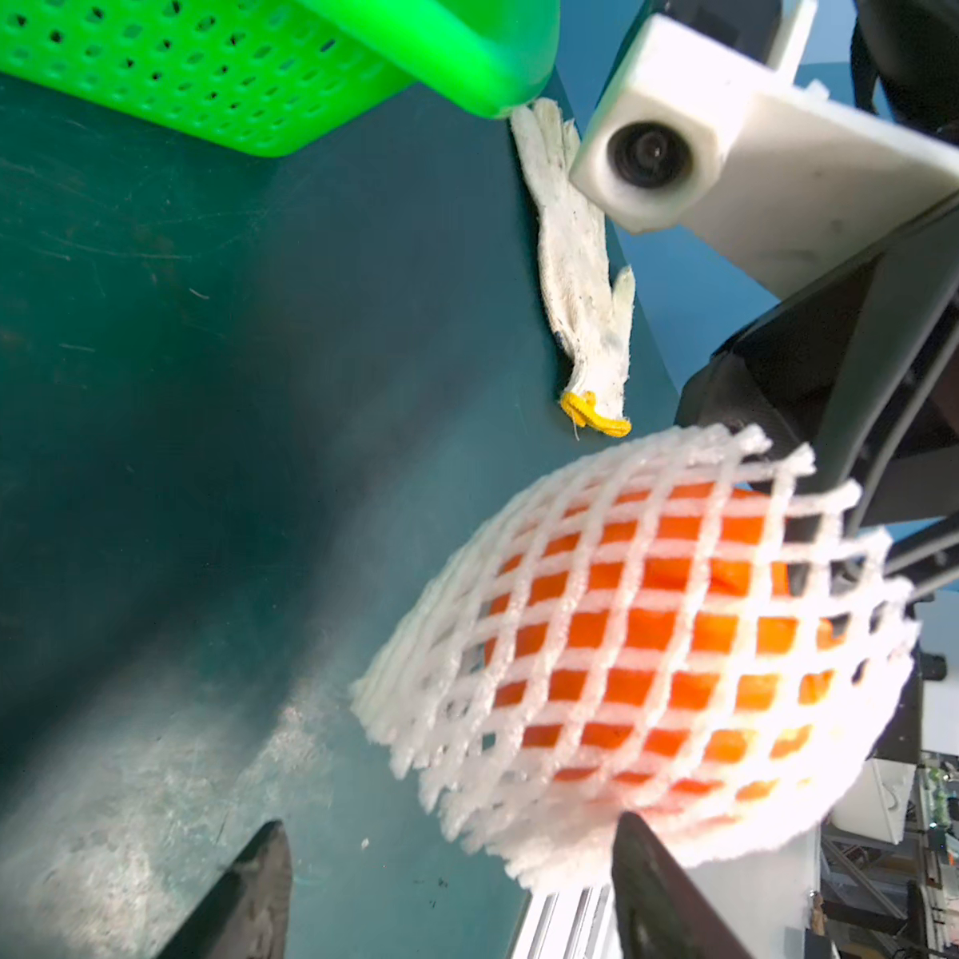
Query: Which side of the image would the white work glove seen at (588, 308) move toward on its way to the green basket seen at (252, 74), the left or the right?
Result: left
Query: Would a 23 inches advance along the gripper axis move the fingertips beyond the level of the white work glove seen at (588, 308)?
Result: yes
Query: Does moving the green basket seen at (252, 74) to where the white work glove seen at (588, 308) is mean moving it farther from the camera or closer to the camera?
Result: farther
